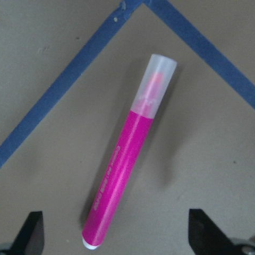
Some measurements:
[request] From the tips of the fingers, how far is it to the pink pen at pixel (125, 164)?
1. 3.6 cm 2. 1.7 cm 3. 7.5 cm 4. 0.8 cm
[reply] 1. 3.6 cm
